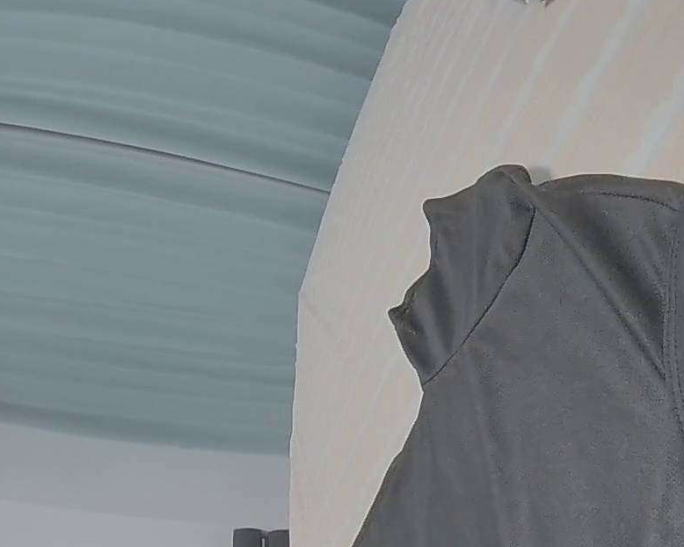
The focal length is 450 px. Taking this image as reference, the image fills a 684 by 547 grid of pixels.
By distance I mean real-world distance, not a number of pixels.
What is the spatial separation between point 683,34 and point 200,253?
1.80 metres

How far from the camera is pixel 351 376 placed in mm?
631

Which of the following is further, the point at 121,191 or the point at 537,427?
the point at 121,191

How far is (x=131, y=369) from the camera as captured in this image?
2.15 m

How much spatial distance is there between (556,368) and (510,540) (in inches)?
3.70

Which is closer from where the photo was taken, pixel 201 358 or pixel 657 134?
pixel 657 134

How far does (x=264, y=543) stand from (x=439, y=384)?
2.26m

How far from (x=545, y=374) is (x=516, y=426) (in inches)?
1.37

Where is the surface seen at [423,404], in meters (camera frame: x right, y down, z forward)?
(0.059, 0.099, 0.335)

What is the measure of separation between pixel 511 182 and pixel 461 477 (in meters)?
0.18

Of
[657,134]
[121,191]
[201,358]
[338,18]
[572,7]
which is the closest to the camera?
[657,134]

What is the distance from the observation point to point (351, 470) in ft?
1.80

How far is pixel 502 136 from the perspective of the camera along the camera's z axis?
33.4 cm

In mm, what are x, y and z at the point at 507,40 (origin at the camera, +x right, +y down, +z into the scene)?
(131, -212, 375)

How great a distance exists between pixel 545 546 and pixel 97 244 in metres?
1.95

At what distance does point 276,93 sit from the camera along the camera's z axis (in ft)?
4.94

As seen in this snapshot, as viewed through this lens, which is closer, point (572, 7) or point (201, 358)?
point (572, 7)

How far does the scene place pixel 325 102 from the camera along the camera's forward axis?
1.52 metres

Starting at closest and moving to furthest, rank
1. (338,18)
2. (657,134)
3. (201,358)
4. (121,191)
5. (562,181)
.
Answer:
1. (657,134)
2. (562,181)
3. (338,18)
4. (121,191)
5. (201,358)

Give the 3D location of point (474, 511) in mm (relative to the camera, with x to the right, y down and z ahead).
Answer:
(71, 138, 234)

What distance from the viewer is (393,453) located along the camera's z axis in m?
0.41

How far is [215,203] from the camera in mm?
1716

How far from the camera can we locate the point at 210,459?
100.89 inches
